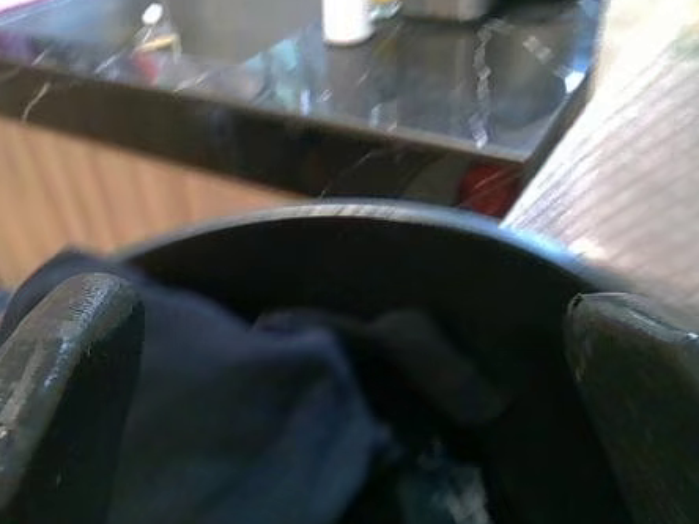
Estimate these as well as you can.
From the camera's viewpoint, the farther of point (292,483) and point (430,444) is point (430,444).
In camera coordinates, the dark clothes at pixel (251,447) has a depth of 9.0 inches.
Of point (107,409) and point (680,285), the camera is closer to point (107,409).
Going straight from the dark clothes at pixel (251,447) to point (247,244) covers 3.8 inches.
